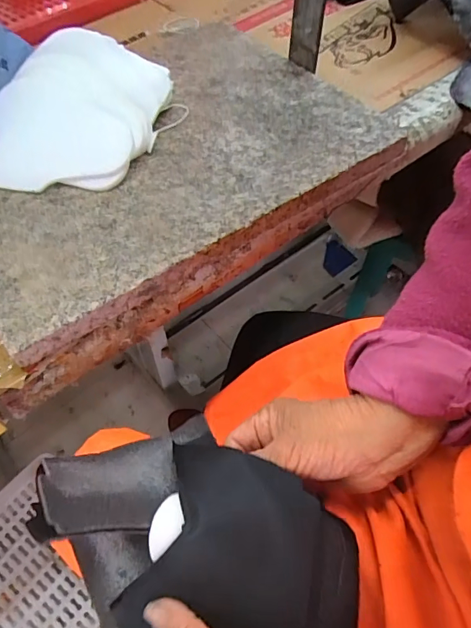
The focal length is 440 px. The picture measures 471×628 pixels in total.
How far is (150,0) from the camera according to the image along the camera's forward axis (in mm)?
677

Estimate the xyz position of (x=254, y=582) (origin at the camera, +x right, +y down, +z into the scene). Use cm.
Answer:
(1.0, 15.4, 23.8)

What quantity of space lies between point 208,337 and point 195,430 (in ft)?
2.740

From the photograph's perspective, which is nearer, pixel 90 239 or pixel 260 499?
pixel 260 499

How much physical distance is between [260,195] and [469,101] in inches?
11.08

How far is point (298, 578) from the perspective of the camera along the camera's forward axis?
9.37 inches

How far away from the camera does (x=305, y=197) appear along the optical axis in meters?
0.396

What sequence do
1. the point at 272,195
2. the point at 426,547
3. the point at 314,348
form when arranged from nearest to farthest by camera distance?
the point at 426,547 < the point at 272,195 < the point at 314,348

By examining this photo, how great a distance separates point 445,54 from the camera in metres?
0.564

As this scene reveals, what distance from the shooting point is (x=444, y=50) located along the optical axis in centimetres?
57.0

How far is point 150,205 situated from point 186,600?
29.8 centimetres

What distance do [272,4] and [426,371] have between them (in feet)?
2.008

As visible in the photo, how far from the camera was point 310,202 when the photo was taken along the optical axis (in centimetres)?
40.6

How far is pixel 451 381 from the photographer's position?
0.805 ft

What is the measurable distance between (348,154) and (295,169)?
51 mm

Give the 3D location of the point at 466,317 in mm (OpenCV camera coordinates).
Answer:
(127, 4, 263)

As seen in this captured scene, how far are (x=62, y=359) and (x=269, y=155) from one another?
256 millimetres

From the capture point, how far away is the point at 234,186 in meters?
0.392

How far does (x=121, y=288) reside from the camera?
0.327 meters

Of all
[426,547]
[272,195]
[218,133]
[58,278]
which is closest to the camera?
[426,547]

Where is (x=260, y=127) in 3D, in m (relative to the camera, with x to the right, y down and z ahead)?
(0.020, -0.174, 0.440)

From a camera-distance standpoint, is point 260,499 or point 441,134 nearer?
point 260,499

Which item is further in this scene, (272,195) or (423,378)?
(272,195)
